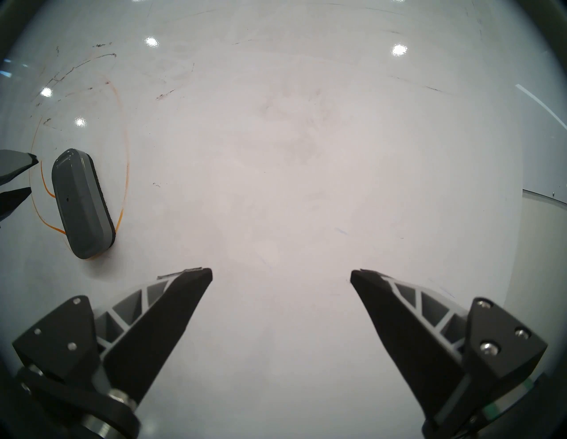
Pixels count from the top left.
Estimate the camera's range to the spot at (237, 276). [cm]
From the lens, the spot at (237, 276) is about 22.3 cm away.
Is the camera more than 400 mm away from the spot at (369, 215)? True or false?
False
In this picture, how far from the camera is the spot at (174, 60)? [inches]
The z-distance from the camera to the spot at (174, 60) is 8.4 in.
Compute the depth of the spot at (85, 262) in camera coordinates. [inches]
From where the picture was taken, the spot at (85, 262) is about 9.1 in away.
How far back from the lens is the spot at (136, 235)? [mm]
The spot at (136, 235) lies at roughly 226 mm from the camera.
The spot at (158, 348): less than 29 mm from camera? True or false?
False
